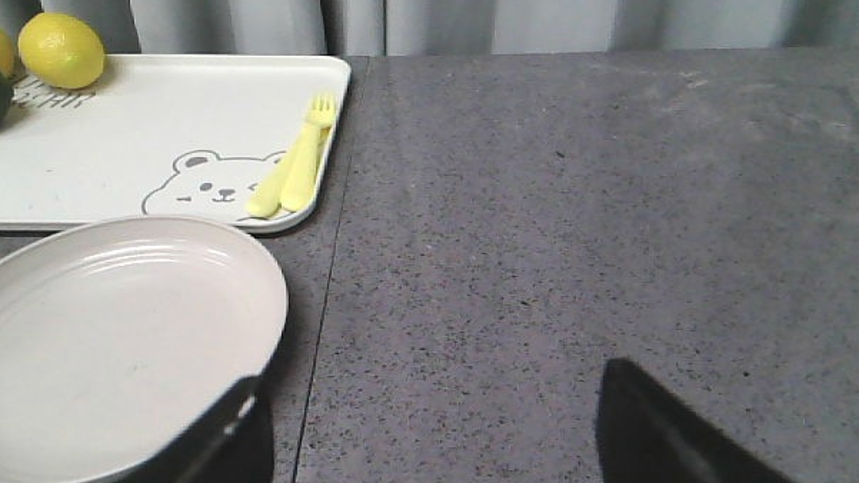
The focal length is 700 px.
Forward gap along the gripper's axis between gripper tips and the plate at (116, 326)? Use a full sentence.
For the fingertips to be even with the plate at (116, 326), the arm must advance 275 mm.

How far must the jaws travel forward to reach the level of the fork at (263, 202)? Use a full sentence.
In the gripper's forward direction, the gap from the tips to the fork at (263, 202) measures 379 mm.

So is the plate at (116, 326) left of the fingers, or right of them? Use a full sentence.
Relative to my fingers, the plate at (116, 326) is on my left.

Looking at the image, is the fork at (263, 202) situated on the gripper's left or right? Use a full sentence.
With respect to the fingers, the fork at (263, 202) is located on the left.

